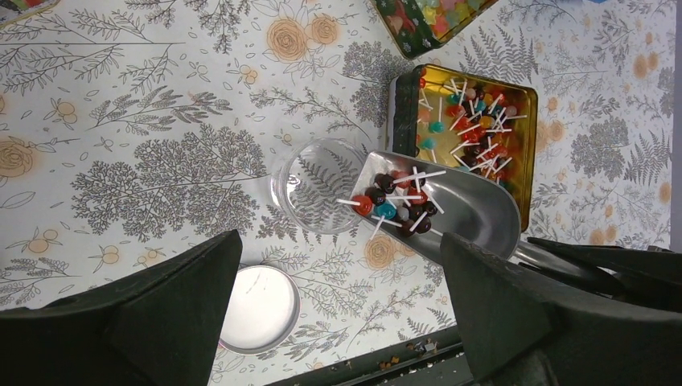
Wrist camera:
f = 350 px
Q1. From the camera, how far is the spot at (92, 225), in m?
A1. 0.274 m.

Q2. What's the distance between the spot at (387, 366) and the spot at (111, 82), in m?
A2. 0.409 m.

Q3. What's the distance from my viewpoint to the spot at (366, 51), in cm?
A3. 36.5 cm.

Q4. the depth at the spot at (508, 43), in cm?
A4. 45.0 cm.

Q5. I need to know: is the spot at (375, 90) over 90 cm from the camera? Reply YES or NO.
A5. NO.

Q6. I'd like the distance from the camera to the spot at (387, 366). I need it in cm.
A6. 42.0 cm.

